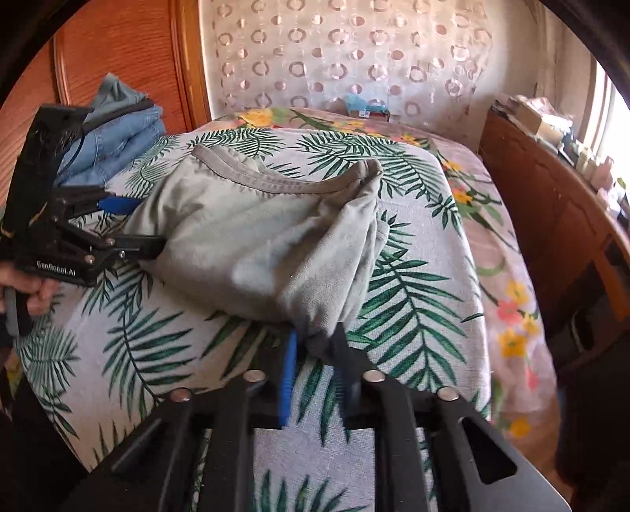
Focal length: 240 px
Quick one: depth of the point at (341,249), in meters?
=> 0.136 meters
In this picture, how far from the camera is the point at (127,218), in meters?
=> 0.210 meters
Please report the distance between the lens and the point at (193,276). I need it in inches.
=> 5.3 inches
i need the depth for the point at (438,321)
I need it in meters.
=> 0.142 meters
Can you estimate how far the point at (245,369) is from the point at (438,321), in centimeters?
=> 12.3 centimeters
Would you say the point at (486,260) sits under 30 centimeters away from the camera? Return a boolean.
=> False
